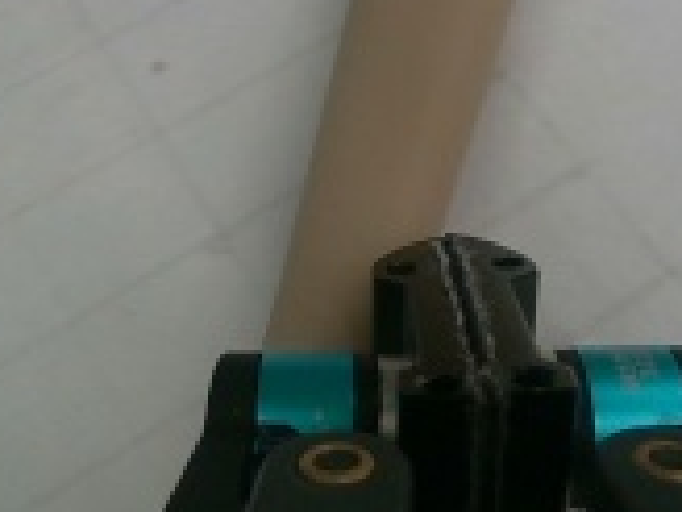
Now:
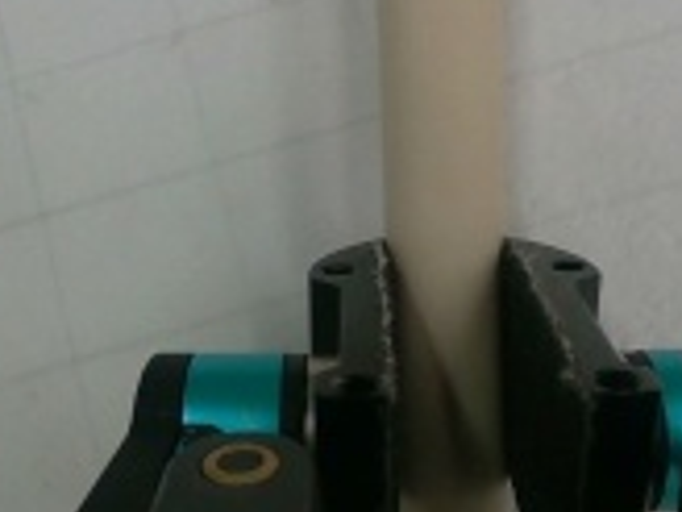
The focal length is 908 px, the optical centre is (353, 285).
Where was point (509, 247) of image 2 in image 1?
on the gripper
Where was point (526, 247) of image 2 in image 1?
on the gripper
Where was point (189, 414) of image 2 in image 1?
on the gripper
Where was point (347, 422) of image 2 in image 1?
on the gripper
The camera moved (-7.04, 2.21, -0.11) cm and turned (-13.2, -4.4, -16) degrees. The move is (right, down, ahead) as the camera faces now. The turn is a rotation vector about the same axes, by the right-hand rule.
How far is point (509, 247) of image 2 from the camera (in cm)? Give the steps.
Same point in image 1: it moves with the camera, so can't triangulate
Estimated depth ≈ 9.5 cm
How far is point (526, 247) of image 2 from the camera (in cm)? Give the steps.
Same point in image 1: it moves with the camera, so can't triangulate
Estimated depth ≈ 9.5 cm
